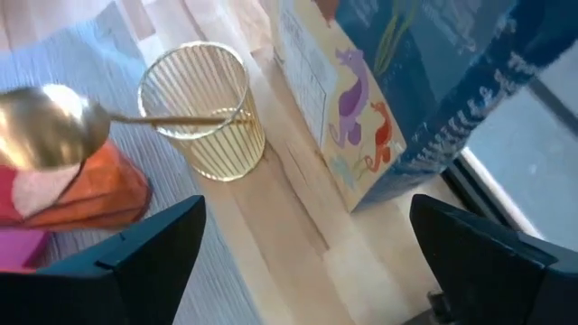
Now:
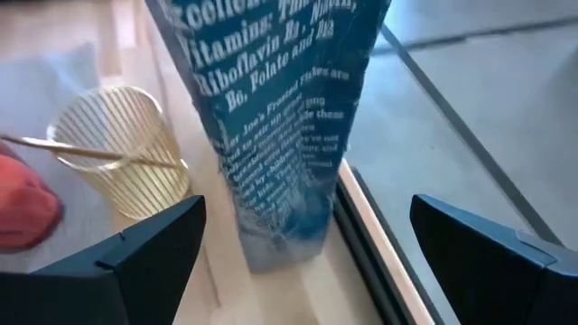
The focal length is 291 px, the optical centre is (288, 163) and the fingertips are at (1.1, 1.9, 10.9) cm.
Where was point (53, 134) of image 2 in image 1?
[141, 103]
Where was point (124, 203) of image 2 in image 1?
[211, 166]
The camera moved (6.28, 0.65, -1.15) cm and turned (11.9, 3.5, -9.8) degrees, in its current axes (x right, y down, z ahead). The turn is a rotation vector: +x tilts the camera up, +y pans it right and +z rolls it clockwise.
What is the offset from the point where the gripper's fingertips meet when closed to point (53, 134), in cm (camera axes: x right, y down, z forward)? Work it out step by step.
In image 1: (141, 103)
Lens distortion: small
Without the rotation = (141, 103) rotated by (-11.9, -3.5, 9.8) degrees = (130, 138)
Shift in x = 130 − 53 = 77 px
Pixels from centre = 130 − 288 = -158 px
Depth = (focal length × move right − pixels from centre × move ahead) ÷ shift = (291 × 6.28 − (-158) × (-1.15)) ÷ 77 = (1827.48 − 181.7) ÷ 77 = 1645.78 ÷ 77 = 21.4 cm
Right of the camera ≈ -17.5 cm
Down from the camera ≈ -2.2 cm
From the fingertips = (right, down, depth) − fingertips = (-17.5, -2.2, 21.4) − (1.1, 1.9, 10.9) = (-18.6, -4.1, 10.5) cm
Between the fingers? no
